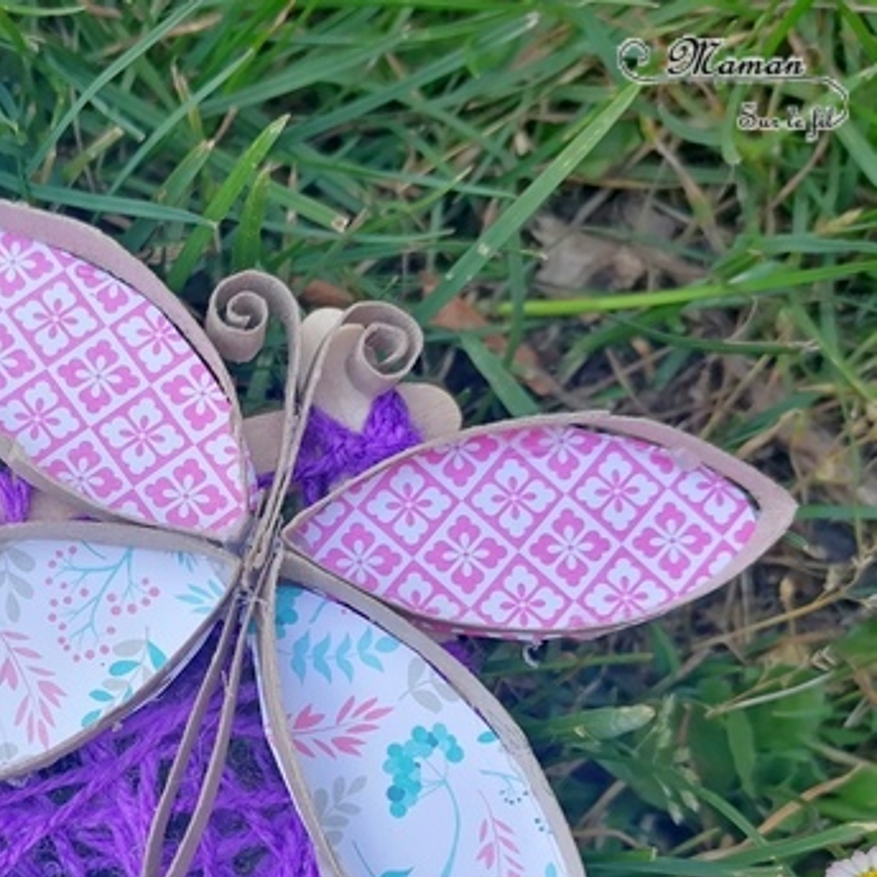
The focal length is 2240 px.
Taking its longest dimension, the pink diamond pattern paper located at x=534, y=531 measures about 6 cm.
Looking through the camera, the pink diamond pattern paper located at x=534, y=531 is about 28 cm away.
